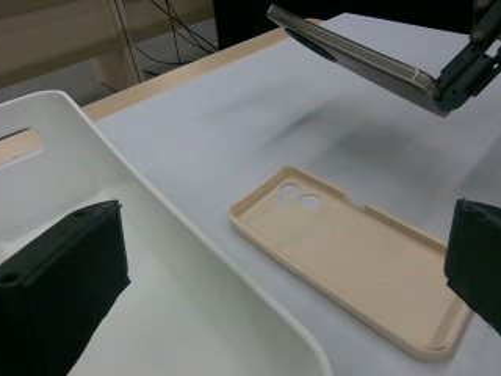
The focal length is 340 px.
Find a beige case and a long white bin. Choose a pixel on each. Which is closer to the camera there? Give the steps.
Beige case: pixel (370, 260), depth ≈ 23.4 cm
Long white bin: pixel (194, 321), depth ≈ 20.8 cm
Compare the depths: 20.8 < 23.4
Closer to the camera: long white bin
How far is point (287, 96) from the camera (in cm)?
42.4
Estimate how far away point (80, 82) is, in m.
2.119
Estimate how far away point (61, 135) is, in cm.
26.6
